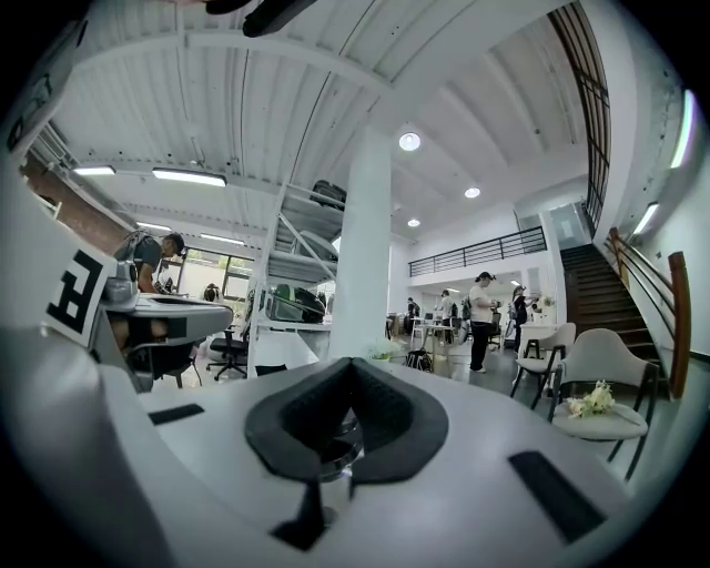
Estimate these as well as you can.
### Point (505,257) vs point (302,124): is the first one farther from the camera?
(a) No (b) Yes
b

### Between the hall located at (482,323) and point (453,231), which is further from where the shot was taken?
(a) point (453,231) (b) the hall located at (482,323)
a

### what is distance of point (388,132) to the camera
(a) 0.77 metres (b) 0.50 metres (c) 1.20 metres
c

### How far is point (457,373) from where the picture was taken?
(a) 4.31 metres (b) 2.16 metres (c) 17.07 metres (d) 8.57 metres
b

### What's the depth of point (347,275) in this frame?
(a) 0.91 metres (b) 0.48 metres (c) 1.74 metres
a

